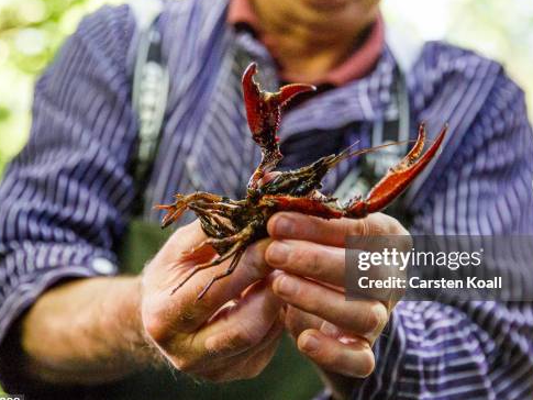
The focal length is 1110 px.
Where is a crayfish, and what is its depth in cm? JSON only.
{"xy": [282, 186], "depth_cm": 62.7}
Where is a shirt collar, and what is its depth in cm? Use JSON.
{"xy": [335, 74], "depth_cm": 93.3}
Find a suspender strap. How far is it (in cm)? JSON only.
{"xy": [147, 89], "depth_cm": 89.6}
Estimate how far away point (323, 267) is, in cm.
63.5
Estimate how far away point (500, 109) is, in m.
0.924
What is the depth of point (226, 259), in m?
0.633
